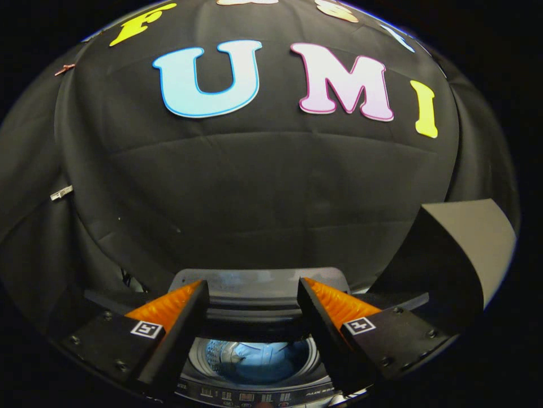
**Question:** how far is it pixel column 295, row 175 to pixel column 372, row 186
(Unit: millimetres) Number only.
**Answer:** 323

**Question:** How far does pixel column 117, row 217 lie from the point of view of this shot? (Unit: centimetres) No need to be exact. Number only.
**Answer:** 60

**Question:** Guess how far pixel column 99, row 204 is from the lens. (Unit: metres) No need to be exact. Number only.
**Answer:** 0.52

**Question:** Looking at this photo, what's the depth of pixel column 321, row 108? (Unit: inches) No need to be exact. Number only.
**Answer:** 19

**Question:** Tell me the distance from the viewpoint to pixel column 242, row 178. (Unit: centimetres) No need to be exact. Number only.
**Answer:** 58

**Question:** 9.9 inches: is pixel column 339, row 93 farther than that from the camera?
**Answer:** Yep.

